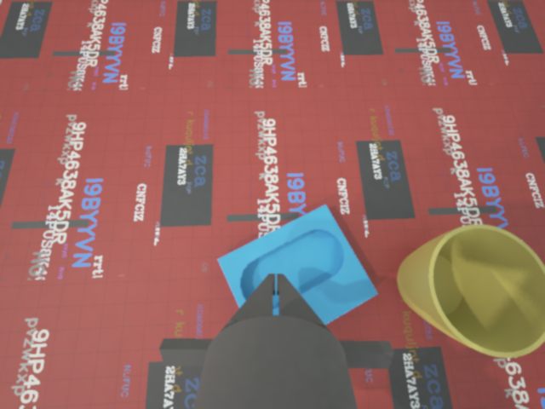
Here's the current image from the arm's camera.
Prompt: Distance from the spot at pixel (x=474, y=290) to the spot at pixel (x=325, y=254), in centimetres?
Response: 10.2 cm.

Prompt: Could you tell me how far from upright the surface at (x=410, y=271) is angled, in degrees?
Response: 11 degrees.

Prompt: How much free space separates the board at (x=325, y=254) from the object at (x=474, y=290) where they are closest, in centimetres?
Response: 1.7 cm.

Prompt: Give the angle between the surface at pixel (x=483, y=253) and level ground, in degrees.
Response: 79 degrees.

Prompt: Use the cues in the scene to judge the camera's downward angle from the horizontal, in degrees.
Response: 74 degrees.

